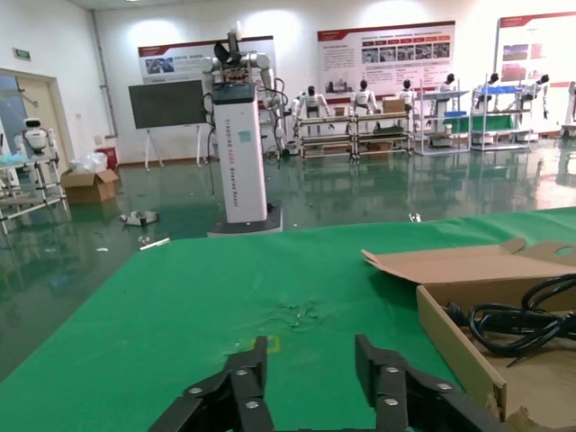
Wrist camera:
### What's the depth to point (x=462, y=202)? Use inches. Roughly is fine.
~138 in

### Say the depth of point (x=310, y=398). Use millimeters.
~380 mm

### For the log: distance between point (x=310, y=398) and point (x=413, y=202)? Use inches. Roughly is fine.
~138 in

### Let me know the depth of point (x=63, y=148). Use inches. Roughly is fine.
~231 in

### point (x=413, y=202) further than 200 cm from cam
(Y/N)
Y

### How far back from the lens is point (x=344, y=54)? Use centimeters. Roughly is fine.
~627 cm

